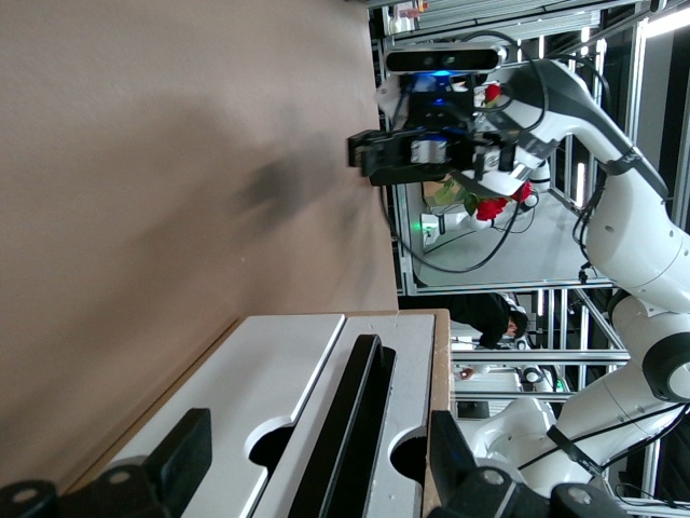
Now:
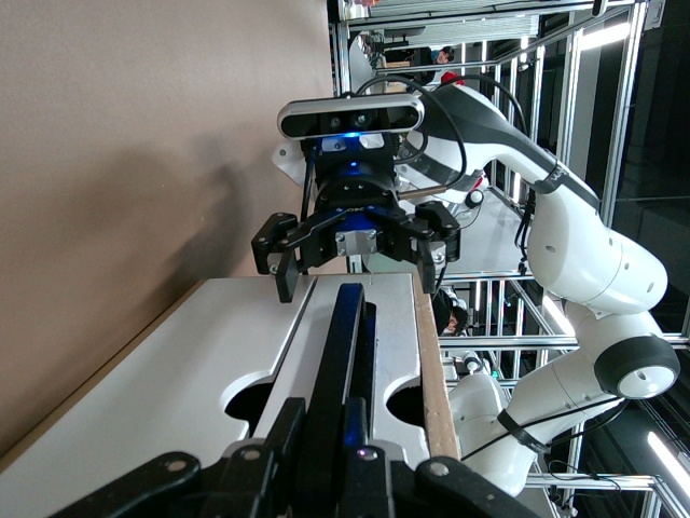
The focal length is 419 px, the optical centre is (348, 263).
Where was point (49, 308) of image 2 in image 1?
[107, 359]
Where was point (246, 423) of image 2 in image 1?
[264, 469]
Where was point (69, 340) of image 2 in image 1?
[124, 385]
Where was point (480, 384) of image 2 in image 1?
[528, 406]
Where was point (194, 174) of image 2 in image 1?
[235, 220]
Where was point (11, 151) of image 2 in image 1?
[77, 234]
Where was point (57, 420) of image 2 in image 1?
[115, 455]
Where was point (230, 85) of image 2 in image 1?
[269, 130]
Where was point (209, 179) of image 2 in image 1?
[249, 222]
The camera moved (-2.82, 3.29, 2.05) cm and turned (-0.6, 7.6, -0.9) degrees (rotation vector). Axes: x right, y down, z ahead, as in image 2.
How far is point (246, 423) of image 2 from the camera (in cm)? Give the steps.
In image 1: (264, 469)
Lens distortion: small
With the camera's turn undone = (264, 469) rotated by (0.6, -7.6, 0.9) degrees = (201, 469)
Disparity in y = 469 − 423 = 46 px
Pixels from centre = 469 − 263 = 206 px
Depth = (focal length × move down − pixels from centre × move ahead) / disparity = (419 × 3.29 − 206 × 2.05) / 46 = (1378.51 − 422.3) / 46 = 956.21 / 46 = 20.8 cm
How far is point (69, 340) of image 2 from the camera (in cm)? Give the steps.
In image 1: (124, 385)
Lens distortion: small
With the camera's turn undone = (124, 385) rotated by (0.6, -7.6, 0.9) degrees = (45, 386)
Disparity in y = 386 − 340 = 46 px
Pixels from centre = 386 − 263 = 123 px
Depth = (focal length × move down − pixels from centre × move ahead) / disparity = (419 × 3.29 − 123 × 2.05) / 46 = (1378.51 − 252.15) / 46 = 1126.36 / 46 = 24.5 cm
